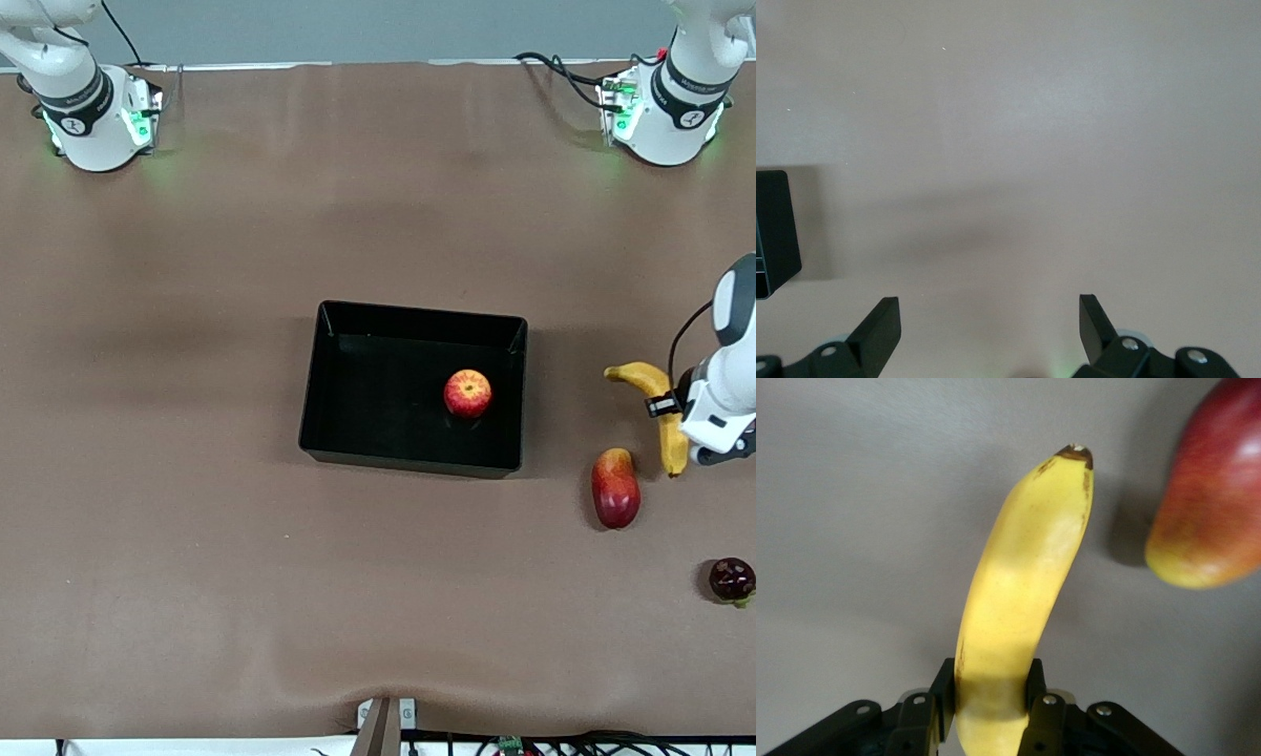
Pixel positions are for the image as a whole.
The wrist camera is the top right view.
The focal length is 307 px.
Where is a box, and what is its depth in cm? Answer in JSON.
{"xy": [774, 232], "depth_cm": 57.6}
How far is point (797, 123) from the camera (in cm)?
60.6
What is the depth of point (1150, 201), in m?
0.626
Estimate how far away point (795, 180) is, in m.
0.627
